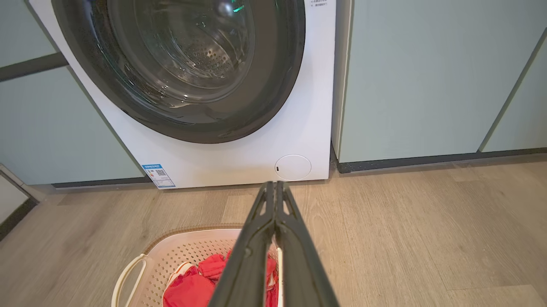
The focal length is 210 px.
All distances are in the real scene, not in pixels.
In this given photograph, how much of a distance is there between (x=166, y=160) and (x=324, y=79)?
1.709ft

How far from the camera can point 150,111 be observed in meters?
0.527

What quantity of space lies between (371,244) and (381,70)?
16.89 inches

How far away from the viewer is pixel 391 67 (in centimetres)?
47.3

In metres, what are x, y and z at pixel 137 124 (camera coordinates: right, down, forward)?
(-0.367, -0.078, 0.573)

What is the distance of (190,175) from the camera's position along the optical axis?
70.0 centimetres

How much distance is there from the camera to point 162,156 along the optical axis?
65.0 cm

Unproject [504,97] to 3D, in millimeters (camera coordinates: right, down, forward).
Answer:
(610, -144, 514)

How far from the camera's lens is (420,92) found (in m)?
0.508

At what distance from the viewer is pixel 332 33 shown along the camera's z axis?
421 millimetres

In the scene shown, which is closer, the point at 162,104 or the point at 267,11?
the point at 267,11

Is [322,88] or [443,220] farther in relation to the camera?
[443,220]

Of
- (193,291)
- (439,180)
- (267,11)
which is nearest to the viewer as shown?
(267,11)

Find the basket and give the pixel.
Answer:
(180,252)

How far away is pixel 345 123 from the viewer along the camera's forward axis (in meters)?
0.566

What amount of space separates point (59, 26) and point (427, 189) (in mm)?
1011

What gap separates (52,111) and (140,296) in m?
0.569

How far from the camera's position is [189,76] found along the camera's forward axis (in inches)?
19.98
